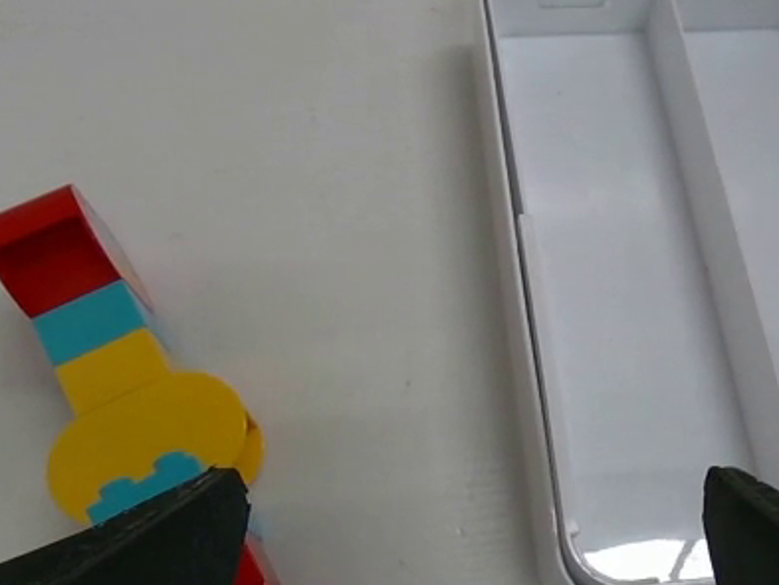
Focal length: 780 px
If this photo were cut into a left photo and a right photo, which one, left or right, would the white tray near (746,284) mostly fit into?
right

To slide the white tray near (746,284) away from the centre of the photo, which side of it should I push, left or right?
left

